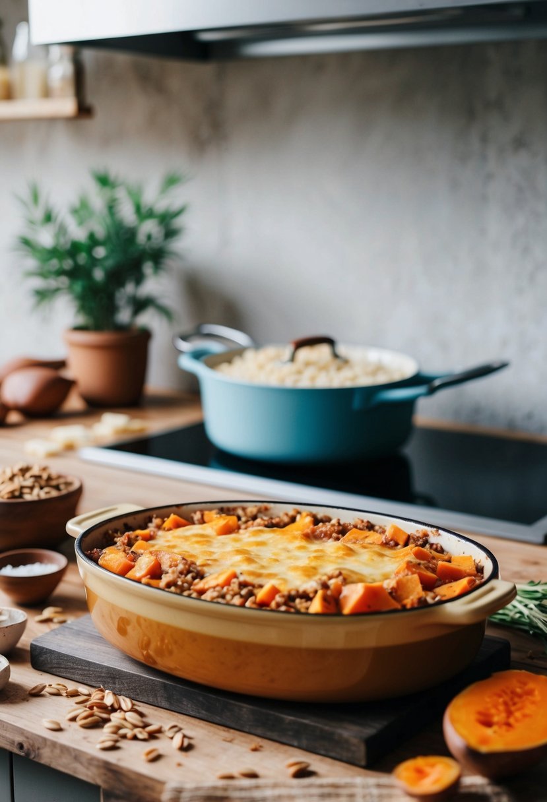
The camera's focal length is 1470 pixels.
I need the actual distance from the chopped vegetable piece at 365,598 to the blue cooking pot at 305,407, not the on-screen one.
My estimate is 0.57 metres.
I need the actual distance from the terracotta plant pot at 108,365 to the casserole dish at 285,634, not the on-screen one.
My estimate is 1.02 metres.
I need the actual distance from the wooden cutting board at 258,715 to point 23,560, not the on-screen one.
My estimate is 0.34 metres.
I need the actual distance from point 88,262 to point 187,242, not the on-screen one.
My estimate is 0.21 metres.
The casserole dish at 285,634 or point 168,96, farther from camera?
The farther one is point 168,96.
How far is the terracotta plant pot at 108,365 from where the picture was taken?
I'd say 2.03 metres.
